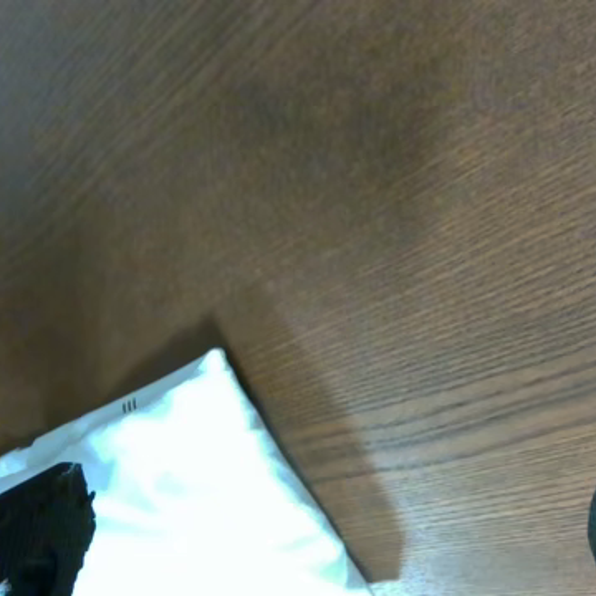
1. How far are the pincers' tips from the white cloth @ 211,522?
0.215 m
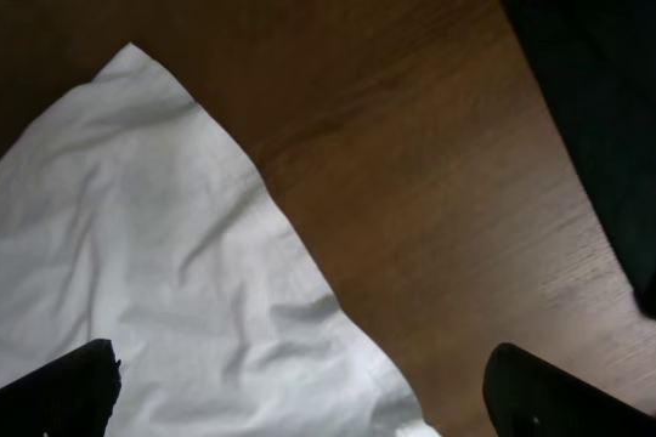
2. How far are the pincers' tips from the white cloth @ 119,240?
0.283 m
